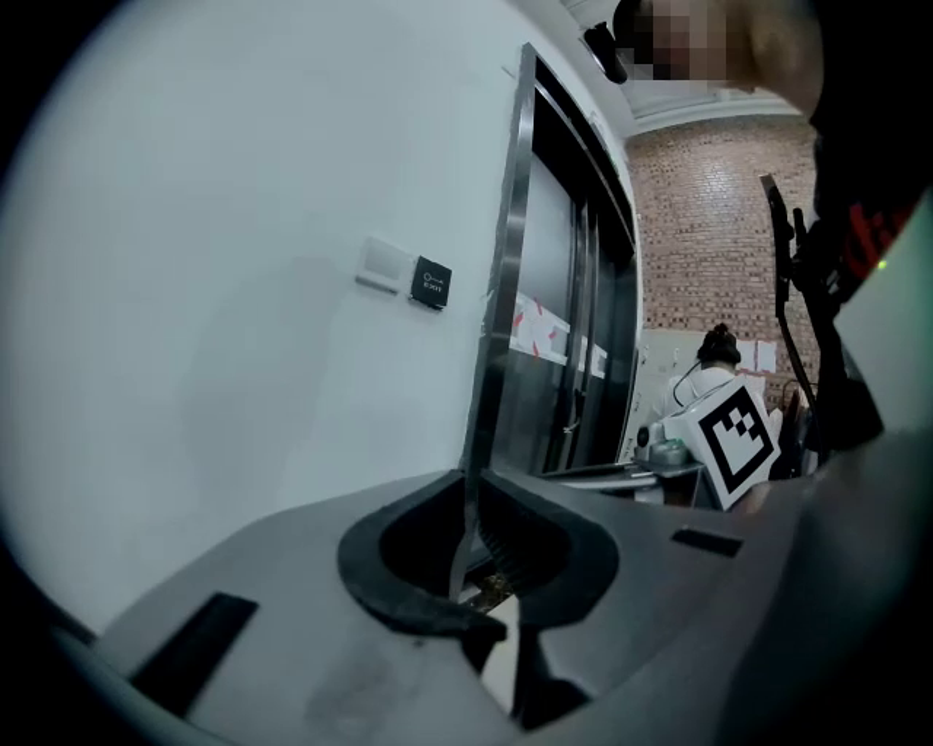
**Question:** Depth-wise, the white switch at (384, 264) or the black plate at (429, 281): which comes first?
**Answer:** The white switch.

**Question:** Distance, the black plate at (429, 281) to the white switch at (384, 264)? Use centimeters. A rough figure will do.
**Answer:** Approximately 9 cm.

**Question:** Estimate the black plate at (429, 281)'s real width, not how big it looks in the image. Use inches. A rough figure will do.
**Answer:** Approximately 3 in.

